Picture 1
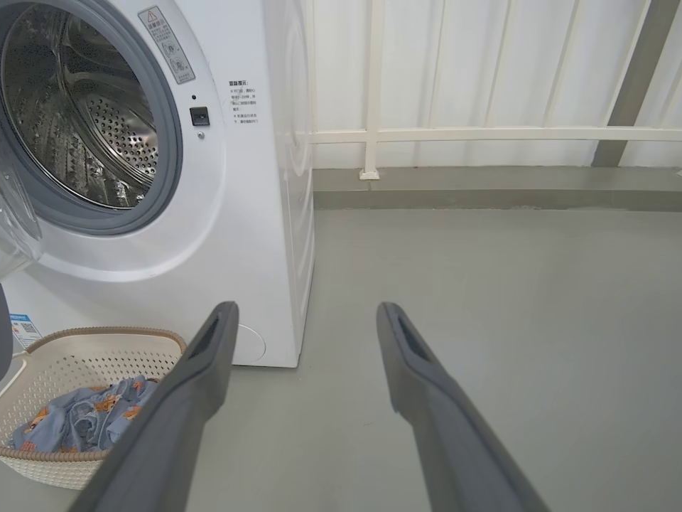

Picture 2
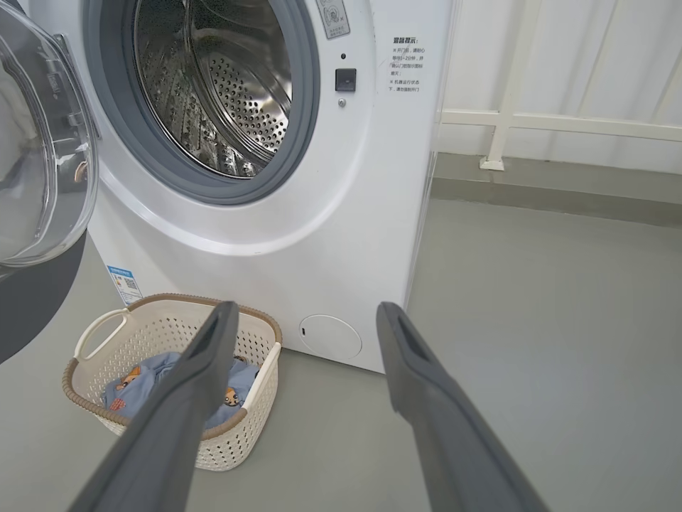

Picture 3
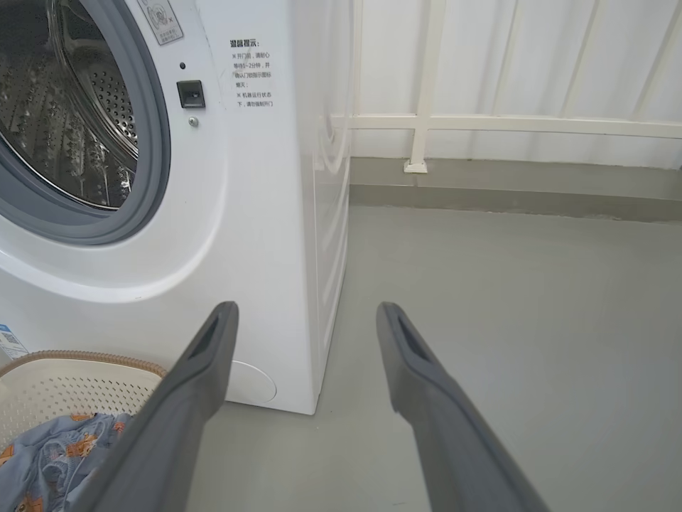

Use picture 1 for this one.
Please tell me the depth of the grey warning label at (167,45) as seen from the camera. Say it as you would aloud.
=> thirty-seven centimetres
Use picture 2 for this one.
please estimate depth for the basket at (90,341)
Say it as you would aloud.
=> forty-eight centimetres
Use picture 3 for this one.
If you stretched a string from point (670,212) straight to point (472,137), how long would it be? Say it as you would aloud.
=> fifty-four centimetres
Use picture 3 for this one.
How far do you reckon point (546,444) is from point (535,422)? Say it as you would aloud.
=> three centimetres
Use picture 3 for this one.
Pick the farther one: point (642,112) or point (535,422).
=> point (642,112)
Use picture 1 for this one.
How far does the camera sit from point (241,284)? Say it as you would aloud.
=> fifty-two centimetres
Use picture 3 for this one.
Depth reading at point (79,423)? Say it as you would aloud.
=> forty-eight centimetres
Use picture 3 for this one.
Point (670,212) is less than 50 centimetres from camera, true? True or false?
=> false
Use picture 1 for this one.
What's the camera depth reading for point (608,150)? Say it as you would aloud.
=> one hundred thirty centimetres
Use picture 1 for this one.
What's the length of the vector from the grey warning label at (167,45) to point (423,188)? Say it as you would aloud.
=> ninety-seven centimetres
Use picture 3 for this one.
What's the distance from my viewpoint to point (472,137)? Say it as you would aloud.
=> one hundred sixteen centimetres
